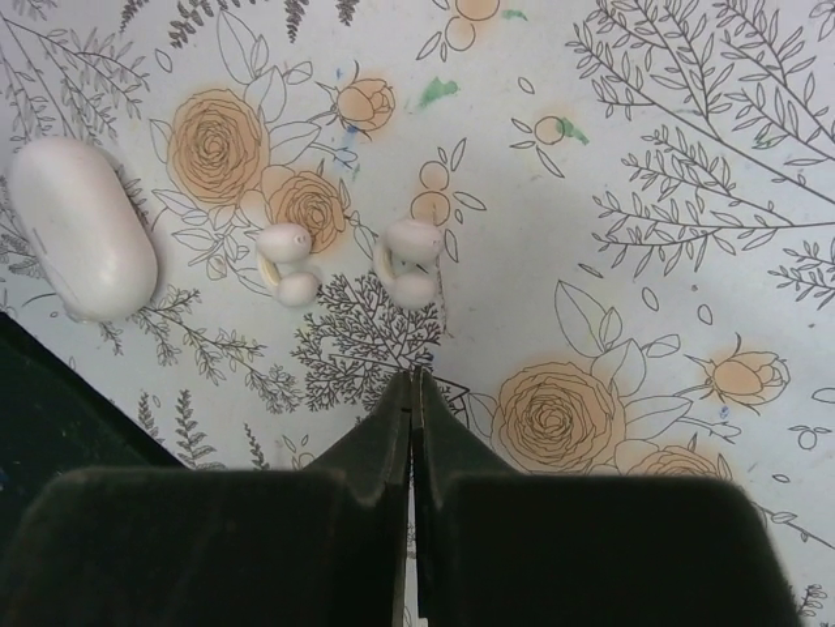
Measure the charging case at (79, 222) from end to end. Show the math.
True size: about 6.5 cm
Endpoints: (38, 140), (126, 316)
Apparent size = sqrt((126 - 38)^2 + (316 - 140)^2) = 197 px
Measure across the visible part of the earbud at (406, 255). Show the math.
True size: about 2.6 cm
Endpoints: (401, 305), (411, 220)
Apparent size = sqrt((411 - 401)^2 + (305 - 220)^2) = 86 px
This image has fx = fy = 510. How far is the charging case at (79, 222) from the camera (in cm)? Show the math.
Depth = focal length * true size / apparent size = 510 * 6.5 / 197 = 16.8 cm
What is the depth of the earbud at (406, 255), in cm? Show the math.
Depth = focal length * true size / apparent size = 510 * 2.6 / 86 = 15.4 cm
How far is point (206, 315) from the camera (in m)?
0.19
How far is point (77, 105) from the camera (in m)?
0.19
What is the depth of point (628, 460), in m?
0.16
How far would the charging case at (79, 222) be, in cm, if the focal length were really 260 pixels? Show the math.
Depth = focal length * true size / apparent size = 260 * 6.5 / 197 = 8.6 cm
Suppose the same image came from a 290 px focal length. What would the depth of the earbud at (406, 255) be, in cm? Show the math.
Depth = focal length * true size / apparent size = 290 * 2.6 / 86 = 8.8 cm
